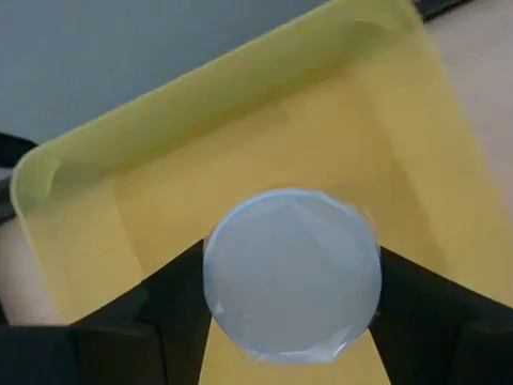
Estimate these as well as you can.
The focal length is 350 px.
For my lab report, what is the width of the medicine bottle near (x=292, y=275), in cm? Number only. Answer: 4.3
